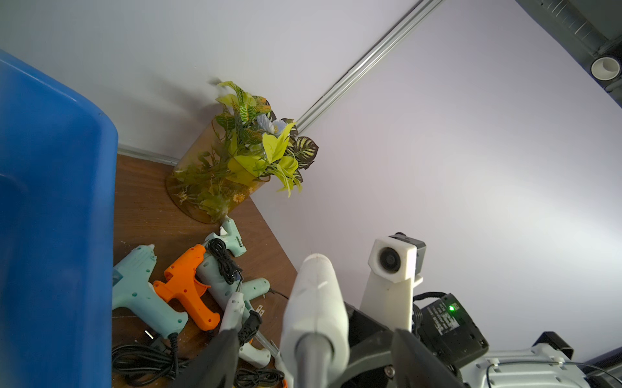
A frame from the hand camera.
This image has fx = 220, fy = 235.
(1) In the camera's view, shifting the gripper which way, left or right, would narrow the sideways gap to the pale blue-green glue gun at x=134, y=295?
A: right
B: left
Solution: B
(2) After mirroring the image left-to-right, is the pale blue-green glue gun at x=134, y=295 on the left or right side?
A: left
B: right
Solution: B
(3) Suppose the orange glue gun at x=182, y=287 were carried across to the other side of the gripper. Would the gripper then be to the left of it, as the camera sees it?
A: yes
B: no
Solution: A
